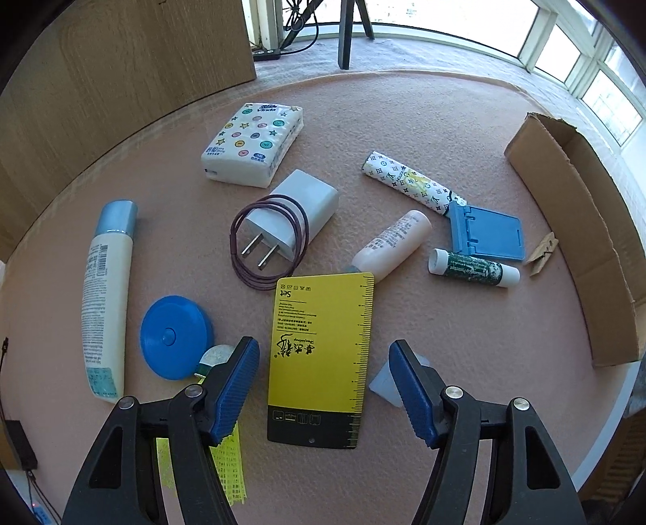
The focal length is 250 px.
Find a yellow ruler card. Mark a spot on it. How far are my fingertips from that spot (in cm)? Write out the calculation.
Where the fingertips would meet: at (323, 339), depth: about 13.1 cm
Yellow ruler card: at (321, 314), depth: about 12.2 cm
Ahead = object depth - fingertip depth = 12.2 - 13.1 = -0.9 cm
Right of the fingertips: about -0.1 cm
Down from the fingertips: about -1.5 cm
Distance = sqrt(ahead^2 + right^2 + down^2) = sqrt((-0.9)^2 + (-0.1)^2 + (-1.5)^2) = 1.8 cm
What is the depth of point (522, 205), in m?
0.17
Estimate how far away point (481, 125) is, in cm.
20.9
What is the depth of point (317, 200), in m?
0.14
